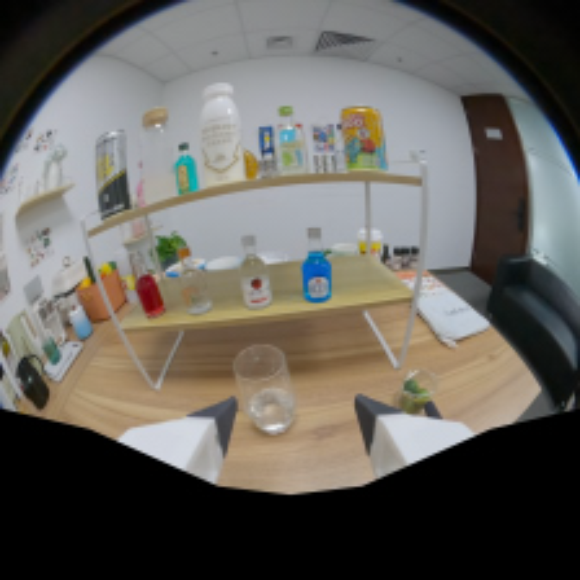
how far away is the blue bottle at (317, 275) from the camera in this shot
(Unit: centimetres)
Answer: 29
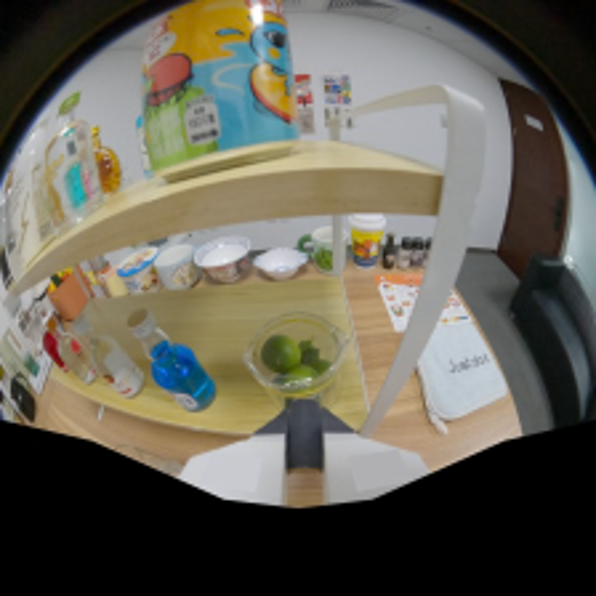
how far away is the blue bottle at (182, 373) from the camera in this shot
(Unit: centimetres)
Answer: 14
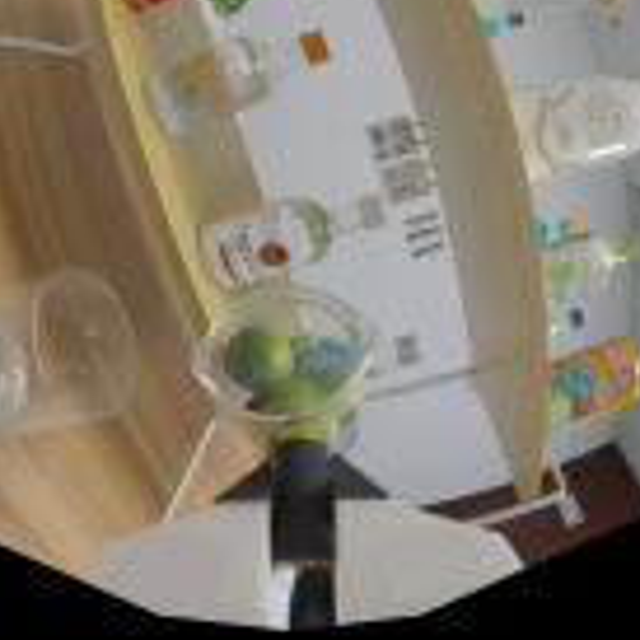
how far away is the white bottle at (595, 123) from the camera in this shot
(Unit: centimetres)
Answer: 16
